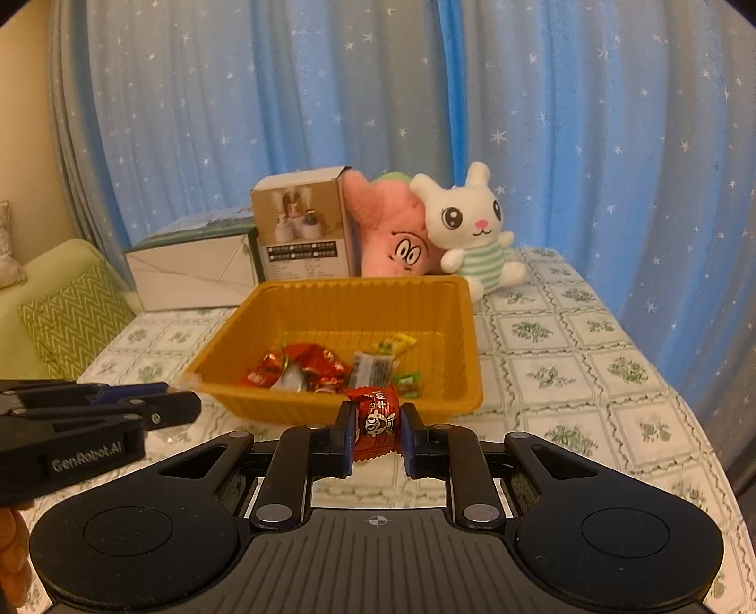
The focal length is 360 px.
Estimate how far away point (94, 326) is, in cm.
92.8
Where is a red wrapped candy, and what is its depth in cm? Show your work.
Location: (377, 418)
Edge pixels: (371, 386), (379, 456)
Apparent size = sqrt((379 - 371)^2 + (456 - 386)^2) = 70 px
Physical size: about 2.9 cm
Depth = focal length * physical size / apparent size = 360 * 2.9 / 70 = 14.9 cm
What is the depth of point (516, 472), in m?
0.076
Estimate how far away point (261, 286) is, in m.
0.457
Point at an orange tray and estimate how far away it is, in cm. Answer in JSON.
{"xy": [466, 345], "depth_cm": 30.9}
